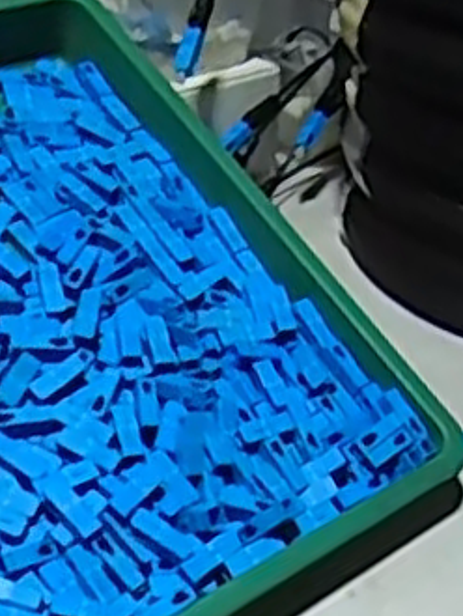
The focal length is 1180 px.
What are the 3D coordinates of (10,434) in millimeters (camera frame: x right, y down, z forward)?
(-84, 48, 464)

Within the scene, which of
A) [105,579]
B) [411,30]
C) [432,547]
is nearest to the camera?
[105,579]

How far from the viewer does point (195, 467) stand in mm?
473

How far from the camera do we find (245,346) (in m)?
0.51

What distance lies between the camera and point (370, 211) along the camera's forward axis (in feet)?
2.10

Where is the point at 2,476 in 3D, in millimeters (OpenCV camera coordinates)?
(-85, 63, 450)

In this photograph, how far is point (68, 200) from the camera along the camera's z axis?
54.6 cm

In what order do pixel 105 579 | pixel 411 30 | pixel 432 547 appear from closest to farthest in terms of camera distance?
pixel 105 579 → pixel 432 547 → pixel 411 30

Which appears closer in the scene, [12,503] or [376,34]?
[12,503]

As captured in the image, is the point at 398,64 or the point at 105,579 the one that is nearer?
the point at 105,579

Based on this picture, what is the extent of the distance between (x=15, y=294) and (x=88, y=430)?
7.1 cm

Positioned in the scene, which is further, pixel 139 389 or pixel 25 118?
pixel 25 118

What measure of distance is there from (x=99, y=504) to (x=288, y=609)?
0.268 feet

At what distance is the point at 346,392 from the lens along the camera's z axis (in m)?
0.51

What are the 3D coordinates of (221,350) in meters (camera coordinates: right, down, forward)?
(-0.004, 0.018, 0.506)

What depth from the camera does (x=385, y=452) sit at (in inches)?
18.92

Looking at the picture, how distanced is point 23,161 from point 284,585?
9.27 inches

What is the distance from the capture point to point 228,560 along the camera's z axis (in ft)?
1.46

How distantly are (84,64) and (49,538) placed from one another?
0.26 meters

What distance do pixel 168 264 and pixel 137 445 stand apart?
0.10m

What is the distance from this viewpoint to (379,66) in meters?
0.58

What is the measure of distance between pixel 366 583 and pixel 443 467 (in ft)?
0.19

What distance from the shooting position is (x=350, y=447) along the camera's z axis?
0.49 metres
